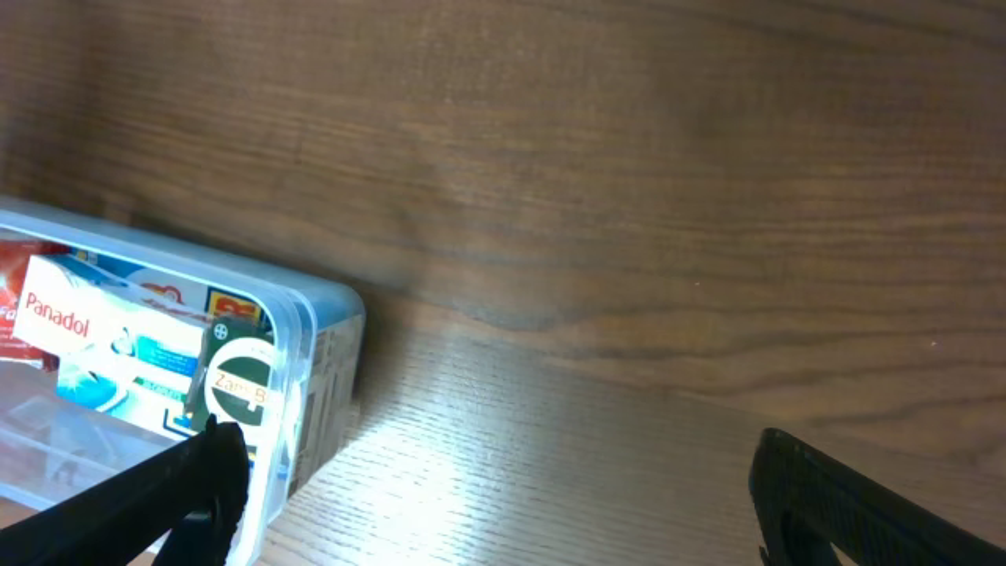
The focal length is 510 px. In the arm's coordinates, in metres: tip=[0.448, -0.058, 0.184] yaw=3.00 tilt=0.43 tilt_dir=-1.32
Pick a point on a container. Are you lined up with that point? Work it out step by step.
Container: at (68, 447)
Going straight down, the gripper lands at: (559, 330)
Offset right in the picture ~ -0.308 m
Offset up in the picture ~ -0.079 m
Picture right, in the arm's axes = (cos(yaw), sin(yaw)) = (cos(3.00), sin(3.00)) = (-0.990, 0.141)
Picture up, in the arm's axes = (-sin(yaw), cos(yaw)) = (-0.141, -0.990)
Move = offset right * picture right + offset up * picture up = -0.308 * (-0.990, 0.141) + (-0.079) * (-0.141, -0.990) = (0.316, 0.035) m
Goal = tip + move = (0.448, -0.058) + (0.316, 0.035) = (0.764, -0.023) m
Distance to move = sqrt(0.316**2 + 0.035**2) = 0.318 m
Lined up (within 0.02 m)? 0.318 >= 0.02, so no
